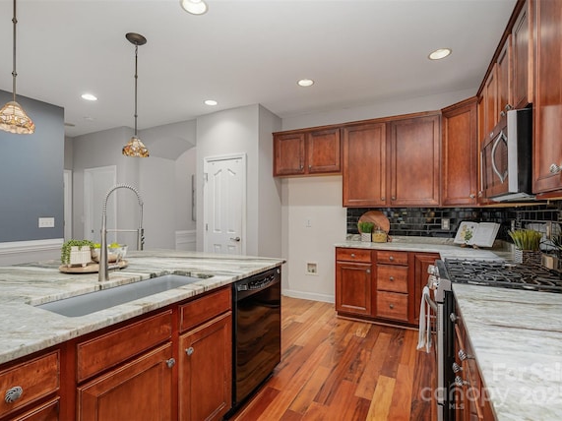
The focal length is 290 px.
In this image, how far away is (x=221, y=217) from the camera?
4035mm

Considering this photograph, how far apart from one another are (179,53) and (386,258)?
2.89 m

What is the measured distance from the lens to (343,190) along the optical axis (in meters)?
3.71

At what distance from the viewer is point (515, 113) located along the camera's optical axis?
138 cm

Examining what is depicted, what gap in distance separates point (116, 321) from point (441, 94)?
3864 mm

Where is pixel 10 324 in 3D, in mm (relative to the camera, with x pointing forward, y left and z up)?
(1009, 945, -396)

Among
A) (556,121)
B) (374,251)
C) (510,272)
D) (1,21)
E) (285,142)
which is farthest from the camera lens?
(285,142)

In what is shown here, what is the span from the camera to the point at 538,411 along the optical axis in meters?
0.61

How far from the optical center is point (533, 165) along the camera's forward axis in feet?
4.29

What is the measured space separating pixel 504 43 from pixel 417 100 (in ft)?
5.41

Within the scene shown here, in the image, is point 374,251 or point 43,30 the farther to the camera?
point 374,251

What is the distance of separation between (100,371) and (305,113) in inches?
149

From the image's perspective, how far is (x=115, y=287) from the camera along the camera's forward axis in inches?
66.7

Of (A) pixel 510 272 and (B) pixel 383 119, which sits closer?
(A) pixel 510 272

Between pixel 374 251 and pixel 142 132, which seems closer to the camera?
pixel 374 251

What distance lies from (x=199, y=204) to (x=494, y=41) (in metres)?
3.68

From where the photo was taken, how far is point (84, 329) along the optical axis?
3.30ft

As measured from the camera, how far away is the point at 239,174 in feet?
12.7

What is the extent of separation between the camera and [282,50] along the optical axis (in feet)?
8.21

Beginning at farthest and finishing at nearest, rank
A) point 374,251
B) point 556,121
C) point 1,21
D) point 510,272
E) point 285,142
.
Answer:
point 285,142 → point 374,251 → point 1,21 → point 510,272 → point 556,121

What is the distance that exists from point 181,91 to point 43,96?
178 centimetres

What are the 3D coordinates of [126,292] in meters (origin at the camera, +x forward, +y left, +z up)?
(1.75, 0.93, -0.50)

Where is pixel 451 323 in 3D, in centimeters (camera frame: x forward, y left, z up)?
(152, -89, -59)
